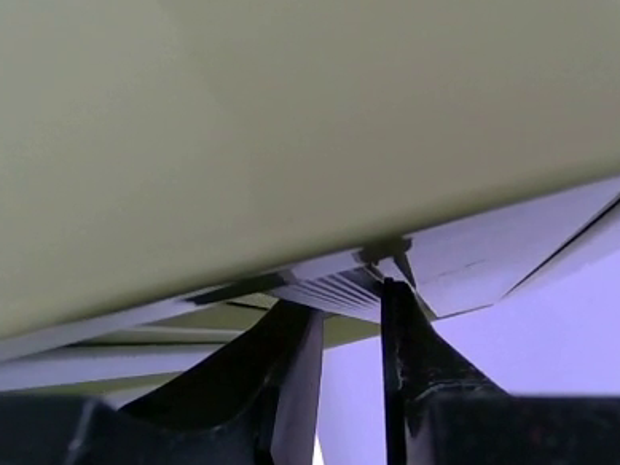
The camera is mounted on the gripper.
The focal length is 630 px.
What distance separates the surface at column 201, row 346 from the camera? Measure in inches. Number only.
7.7
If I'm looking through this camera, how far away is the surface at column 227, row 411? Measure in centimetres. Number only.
7.3
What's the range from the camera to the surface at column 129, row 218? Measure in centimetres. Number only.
6.5
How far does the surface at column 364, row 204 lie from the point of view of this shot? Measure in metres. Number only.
0.061
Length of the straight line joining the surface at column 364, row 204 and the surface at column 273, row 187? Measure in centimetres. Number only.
0.9
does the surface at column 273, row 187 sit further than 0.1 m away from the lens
nope
